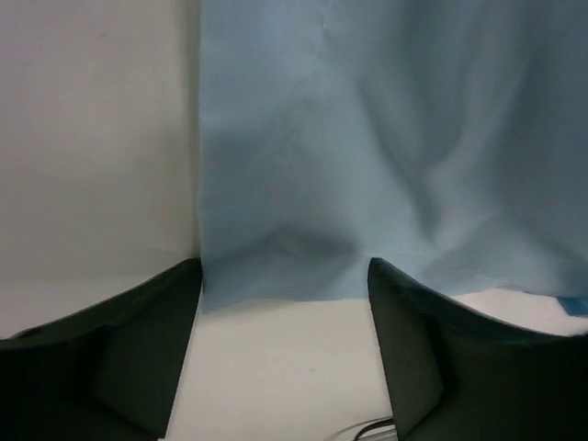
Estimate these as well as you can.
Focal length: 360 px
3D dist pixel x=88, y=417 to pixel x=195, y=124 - 8 centimetres
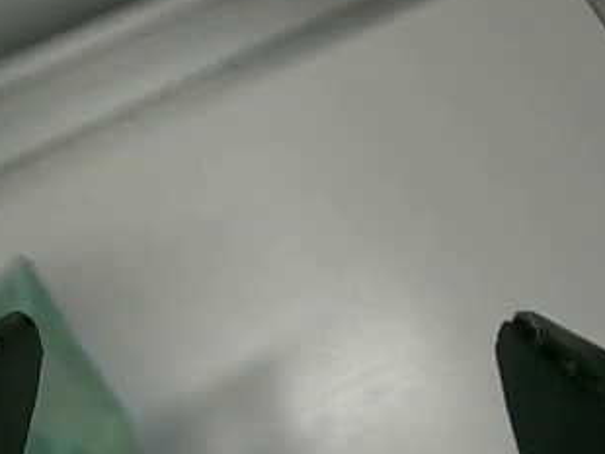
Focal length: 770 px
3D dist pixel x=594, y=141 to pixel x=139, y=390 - 23 centimetres
